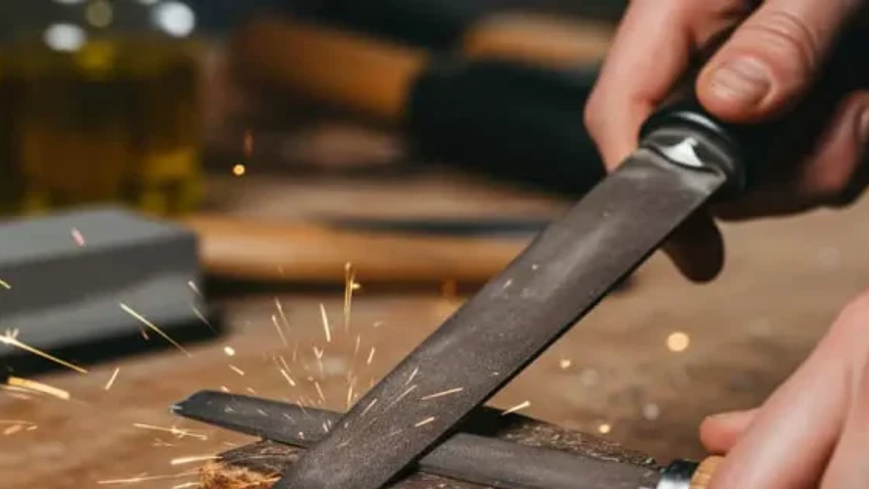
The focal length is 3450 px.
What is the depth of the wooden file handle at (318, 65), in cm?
189.4
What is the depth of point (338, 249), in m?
1.415
